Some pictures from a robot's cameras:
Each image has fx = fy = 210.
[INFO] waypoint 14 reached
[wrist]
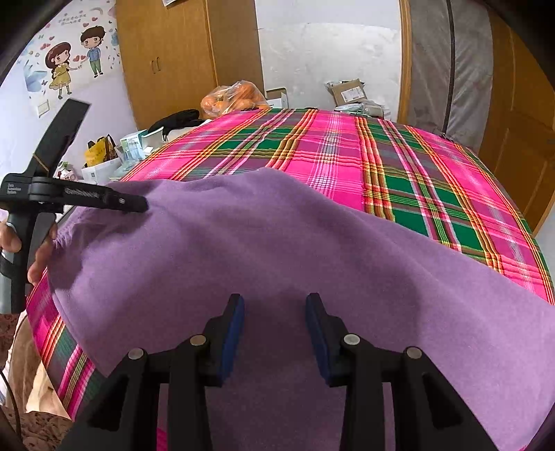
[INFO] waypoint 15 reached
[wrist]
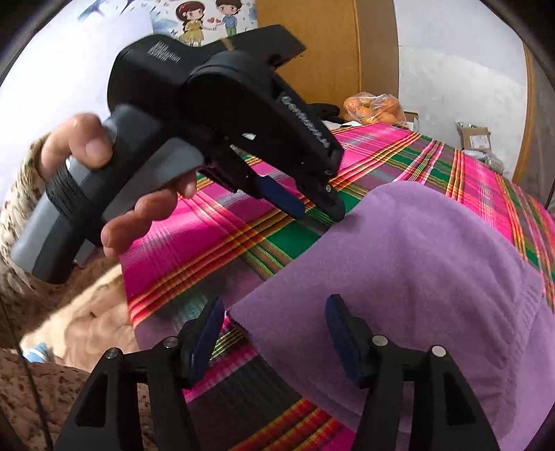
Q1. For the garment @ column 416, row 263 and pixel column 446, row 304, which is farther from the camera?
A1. garment @ column 416, row 263

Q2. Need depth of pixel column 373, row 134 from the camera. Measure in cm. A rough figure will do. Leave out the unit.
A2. 41

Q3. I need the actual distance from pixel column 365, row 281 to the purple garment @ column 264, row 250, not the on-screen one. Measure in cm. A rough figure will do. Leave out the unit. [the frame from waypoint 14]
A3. 7

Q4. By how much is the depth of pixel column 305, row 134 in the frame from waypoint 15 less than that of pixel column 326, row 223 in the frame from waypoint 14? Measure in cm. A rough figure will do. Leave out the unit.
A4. 8

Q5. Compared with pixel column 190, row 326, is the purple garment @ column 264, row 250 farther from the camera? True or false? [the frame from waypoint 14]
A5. True.

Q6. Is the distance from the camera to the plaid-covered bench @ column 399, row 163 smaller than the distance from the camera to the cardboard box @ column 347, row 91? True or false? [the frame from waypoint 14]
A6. True.

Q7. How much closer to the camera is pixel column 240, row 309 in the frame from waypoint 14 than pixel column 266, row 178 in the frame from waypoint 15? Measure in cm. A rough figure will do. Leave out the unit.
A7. 6

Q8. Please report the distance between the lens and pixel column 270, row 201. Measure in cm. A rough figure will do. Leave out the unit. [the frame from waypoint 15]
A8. 17

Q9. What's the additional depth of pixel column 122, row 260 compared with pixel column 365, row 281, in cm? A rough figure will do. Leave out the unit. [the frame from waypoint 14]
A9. 4

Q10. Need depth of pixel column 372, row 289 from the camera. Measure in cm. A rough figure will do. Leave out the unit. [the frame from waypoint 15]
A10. 12

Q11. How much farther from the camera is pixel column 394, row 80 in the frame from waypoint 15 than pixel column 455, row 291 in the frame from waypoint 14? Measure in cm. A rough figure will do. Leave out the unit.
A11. 81

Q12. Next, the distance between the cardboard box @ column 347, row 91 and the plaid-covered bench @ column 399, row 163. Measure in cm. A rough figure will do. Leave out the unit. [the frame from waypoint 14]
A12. 109

